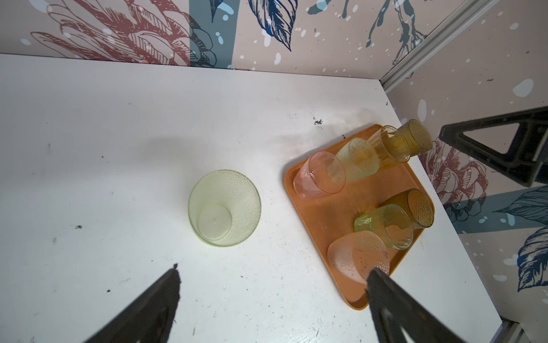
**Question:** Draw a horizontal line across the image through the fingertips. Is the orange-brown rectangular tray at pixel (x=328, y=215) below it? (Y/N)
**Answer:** N.

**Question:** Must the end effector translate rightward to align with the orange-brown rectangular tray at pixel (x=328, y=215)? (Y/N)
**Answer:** Y.

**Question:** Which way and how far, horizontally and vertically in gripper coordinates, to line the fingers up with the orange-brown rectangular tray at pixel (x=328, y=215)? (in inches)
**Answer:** 4.6 in right, 6.6 in down.

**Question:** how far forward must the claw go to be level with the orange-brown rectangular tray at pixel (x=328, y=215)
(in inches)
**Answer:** Roughly 9.6 in.

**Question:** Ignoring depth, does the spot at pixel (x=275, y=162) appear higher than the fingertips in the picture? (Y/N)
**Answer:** Y.

